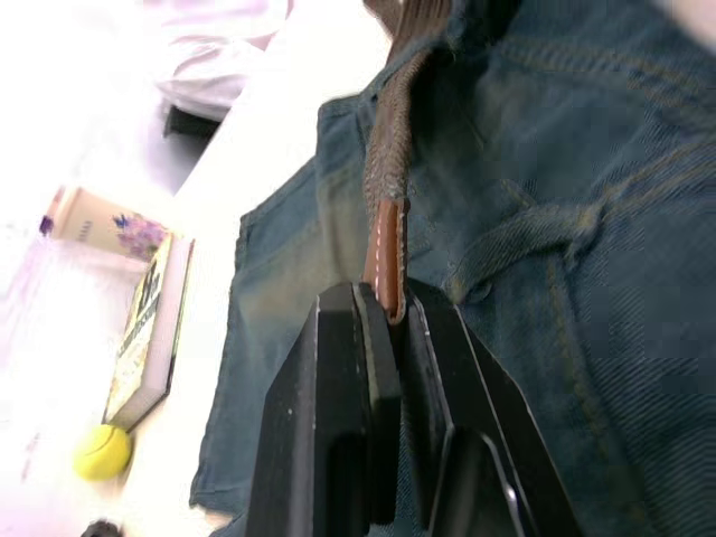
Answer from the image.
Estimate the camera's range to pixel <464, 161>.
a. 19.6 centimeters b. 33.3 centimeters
a

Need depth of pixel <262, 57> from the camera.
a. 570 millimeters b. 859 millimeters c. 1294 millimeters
b

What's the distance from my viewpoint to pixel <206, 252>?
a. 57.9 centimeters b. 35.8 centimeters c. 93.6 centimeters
a

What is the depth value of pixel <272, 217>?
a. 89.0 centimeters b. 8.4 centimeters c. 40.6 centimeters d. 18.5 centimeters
c

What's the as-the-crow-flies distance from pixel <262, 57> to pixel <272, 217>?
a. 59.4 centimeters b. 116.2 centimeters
a

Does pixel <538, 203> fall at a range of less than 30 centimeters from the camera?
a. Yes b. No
a

